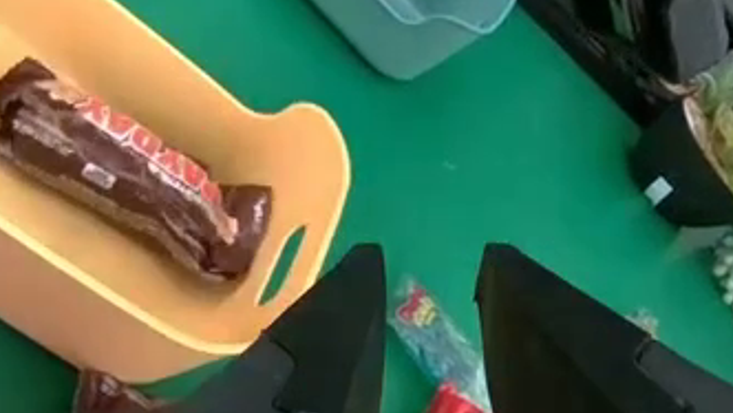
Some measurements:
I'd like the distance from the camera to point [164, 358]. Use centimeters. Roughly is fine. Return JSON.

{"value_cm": 18}

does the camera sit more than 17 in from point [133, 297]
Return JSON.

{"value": false}

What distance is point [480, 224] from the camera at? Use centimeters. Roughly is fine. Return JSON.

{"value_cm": 38}

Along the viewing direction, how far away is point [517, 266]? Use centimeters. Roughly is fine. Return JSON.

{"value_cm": 9}

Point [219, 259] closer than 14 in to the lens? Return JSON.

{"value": true}

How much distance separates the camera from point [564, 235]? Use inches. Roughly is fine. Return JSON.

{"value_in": 17}

